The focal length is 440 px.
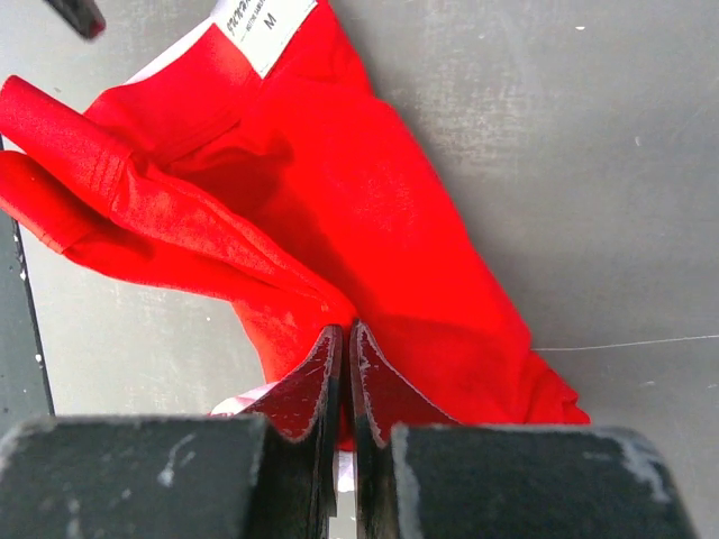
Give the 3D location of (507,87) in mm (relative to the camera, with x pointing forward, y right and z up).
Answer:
(145, 49, 62)

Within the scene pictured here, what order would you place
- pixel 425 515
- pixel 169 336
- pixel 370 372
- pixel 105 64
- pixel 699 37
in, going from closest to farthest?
1. pixel 425 515
2. pixel 370 372
3. pixel 699 37
4. pixel 105 64
5. pixel 169 336

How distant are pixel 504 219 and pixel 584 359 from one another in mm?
58

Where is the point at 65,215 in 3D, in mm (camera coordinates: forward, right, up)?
(140, -95, 19)

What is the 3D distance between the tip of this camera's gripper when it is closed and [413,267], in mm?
31

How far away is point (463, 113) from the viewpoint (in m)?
0.15

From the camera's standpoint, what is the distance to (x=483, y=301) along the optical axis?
0.15 metres

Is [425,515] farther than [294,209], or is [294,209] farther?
[294,209]

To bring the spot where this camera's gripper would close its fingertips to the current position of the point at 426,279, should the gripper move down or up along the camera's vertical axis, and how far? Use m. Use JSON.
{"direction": "up", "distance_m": 0.018}

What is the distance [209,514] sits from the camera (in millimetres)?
30

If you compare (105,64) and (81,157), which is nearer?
(81,157)

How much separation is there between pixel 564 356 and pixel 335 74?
0.13 metres

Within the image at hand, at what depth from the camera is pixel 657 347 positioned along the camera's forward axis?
0.15 metres

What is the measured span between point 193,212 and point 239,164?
0.118 ft

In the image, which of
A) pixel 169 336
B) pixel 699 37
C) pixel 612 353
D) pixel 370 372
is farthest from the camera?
pixel 169 336

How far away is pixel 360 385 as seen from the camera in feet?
0.30

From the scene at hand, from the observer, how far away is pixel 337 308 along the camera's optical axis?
14.3cm

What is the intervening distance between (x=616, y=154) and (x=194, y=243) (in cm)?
13.7

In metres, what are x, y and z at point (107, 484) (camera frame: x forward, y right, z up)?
(0.031, -0.018, -0.015)

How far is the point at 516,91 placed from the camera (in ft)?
0.47

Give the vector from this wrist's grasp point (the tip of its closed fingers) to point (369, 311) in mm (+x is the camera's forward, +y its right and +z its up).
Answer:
(5, 7, 7)

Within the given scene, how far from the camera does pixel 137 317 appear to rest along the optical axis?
234 millimetres

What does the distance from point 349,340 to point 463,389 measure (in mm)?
46

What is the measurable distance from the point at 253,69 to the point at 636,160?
134 millimetres

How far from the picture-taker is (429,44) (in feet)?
0.49

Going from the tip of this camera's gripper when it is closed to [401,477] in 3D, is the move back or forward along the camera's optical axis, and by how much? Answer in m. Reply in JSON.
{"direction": "back", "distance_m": 0.116}
